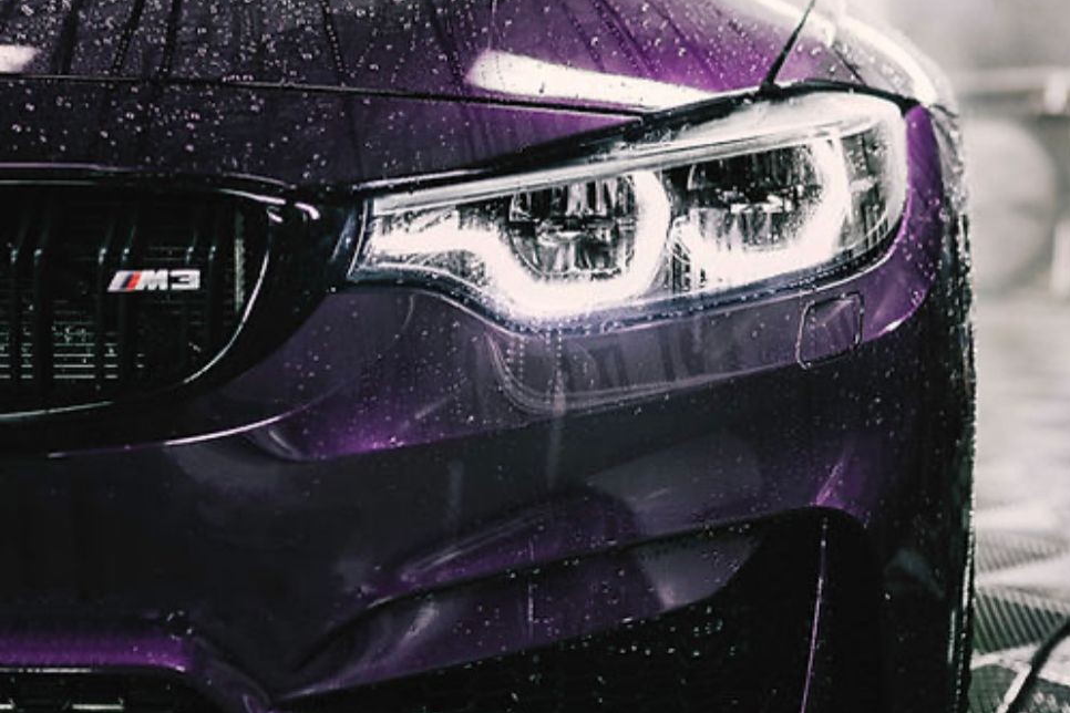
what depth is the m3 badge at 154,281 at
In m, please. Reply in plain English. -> Around 1.8 meters.
